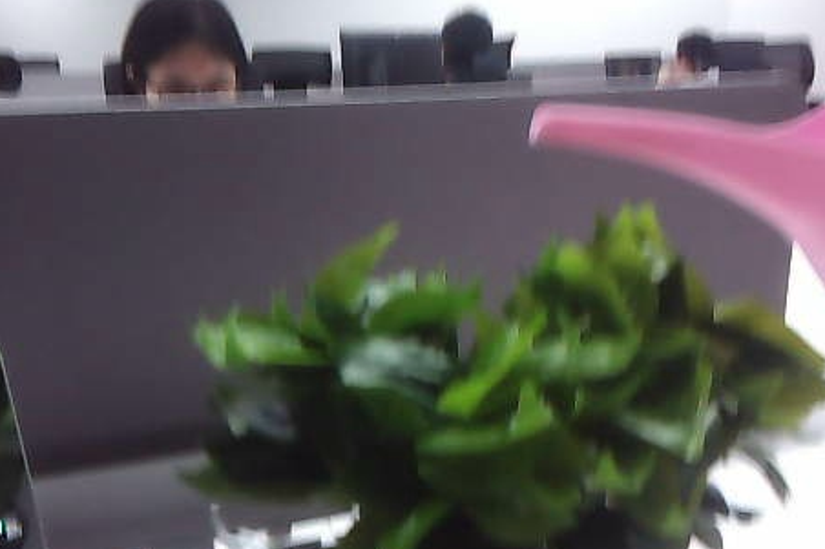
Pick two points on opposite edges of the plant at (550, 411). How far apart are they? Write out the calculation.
Actual span ~ 30.9 cm
Opposite edges: (191, 481), (822, 359)
Apparent span = sqrt((822 - 191)**2 + (481 - 359)**2) = 643 px
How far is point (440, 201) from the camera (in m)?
0.75
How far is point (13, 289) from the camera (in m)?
0.67
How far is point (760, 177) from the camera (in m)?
0.43
